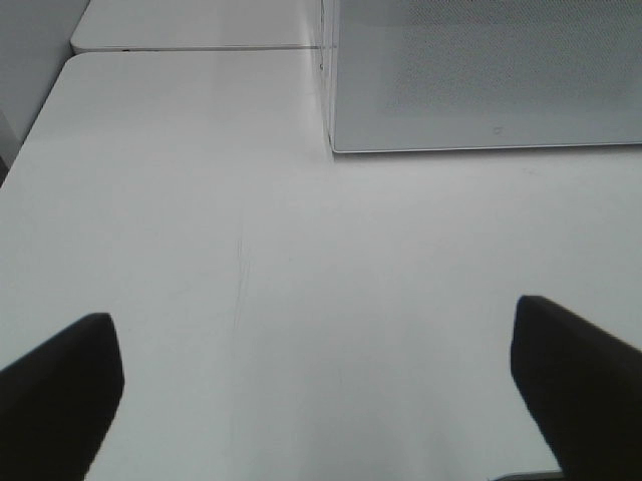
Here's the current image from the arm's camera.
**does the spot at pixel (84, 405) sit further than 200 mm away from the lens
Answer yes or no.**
no

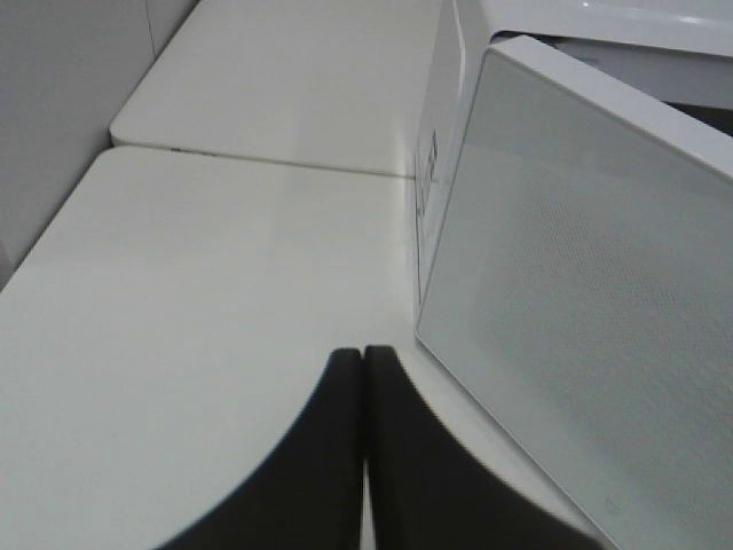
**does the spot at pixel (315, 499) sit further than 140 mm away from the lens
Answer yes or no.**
no

